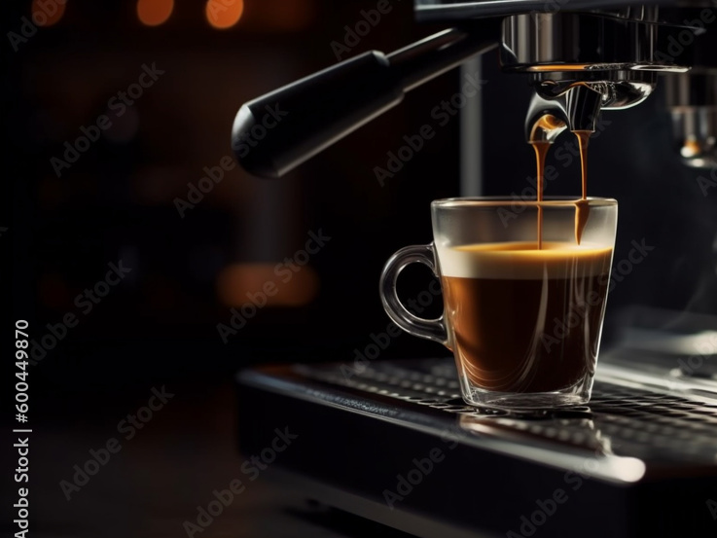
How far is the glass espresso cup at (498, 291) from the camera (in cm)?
87.0
